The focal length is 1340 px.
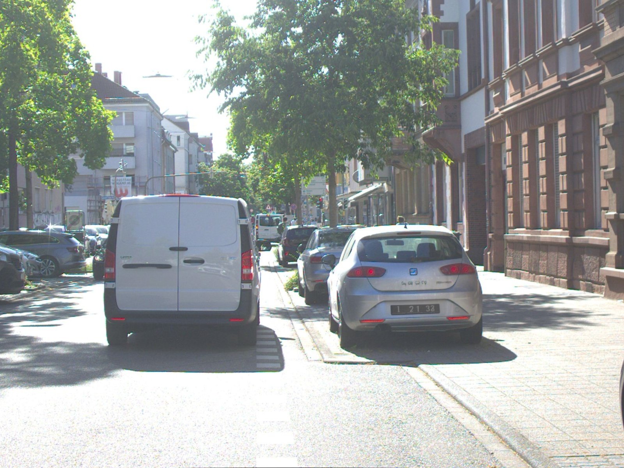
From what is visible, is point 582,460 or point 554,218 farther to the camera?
point 554,218

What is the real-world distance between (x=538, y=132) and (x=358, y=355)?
16.7 metres

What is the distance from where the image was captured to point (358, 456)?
341 inches

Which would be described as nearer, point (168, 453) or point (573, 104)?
point (168, 453)

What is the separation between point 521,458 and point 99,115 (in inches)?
1523

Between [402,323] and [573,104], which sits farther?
[573,104]

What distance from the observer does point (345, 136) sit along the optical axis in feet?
94.6

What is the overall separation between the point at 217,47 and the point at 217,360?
1729 cm

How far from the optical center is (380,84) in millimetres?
28767

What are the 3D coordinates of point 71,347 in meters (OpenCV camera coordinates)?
(-2.96, 1.39, 16.37)

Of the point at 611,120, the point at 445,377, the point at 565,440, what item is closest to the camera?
the point at 565,440

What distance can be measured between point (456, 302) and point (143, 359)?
370 cm

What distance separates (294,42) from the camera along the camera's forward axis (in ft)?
96.6

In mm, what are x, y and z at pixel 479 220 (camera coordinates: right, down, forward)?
(5117, -413, 40992)

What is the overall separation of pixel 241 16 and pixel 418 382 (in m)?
19.8

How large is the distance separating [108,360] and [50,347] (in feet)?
6.93

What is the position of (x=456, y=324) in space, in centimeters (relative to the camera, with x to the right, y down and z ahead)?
(168, 105, 1562)

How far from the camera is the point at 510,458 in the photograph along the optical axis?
876cm

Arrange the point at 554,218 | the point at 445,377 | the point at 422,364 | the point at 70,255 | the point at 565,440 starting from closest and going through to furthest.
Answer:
1. the point at 565,440
2. the point at 445,377
3. the point at 422,364
4. the point at 554,218
5. the point at 70,255

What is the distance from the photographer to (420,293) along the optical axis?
15.6 meters

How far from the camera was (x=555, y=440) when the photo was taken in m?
9.20

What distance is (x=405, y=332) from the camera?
617 inches

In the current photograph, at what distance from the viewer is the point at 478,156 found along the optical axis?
40625mm
